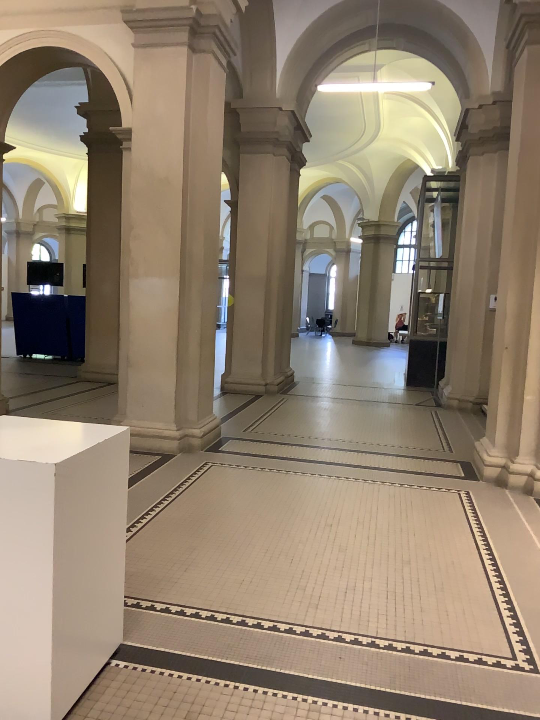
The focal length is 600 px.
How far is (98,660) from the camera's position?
8.06 feet

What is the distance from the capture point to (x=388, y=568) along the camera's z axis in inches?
140

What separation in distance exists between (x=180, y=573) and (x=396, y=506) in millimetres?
1954

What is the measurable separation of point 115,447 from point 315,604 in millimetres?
1398

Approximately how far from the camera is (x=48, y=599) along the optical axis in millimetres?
2031

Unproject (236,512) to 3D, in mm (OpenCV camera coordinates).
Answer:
(-237, 1160, 4355)

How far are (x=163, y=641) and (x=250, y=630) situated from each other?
409 millimetres

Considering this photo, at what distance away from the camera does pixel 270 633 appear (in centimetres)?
282

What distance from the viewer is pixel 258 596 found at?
3.15m

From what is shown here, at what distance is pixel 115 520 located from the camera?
2.50 metres

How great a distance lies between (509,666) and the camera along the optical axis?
8.69 feet

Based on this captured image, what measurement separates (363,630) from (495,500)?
2388 millimetres

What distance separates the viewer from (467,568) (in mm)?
3621

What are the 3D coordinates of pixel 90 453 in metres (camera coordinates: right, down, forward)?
(-0.68, 0.38, 2.27)

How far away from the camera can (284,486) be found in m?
4.97

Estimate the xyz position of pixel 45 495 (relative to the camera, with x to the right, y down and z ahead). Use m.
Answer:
(-0.75, 0.48, 2.01)
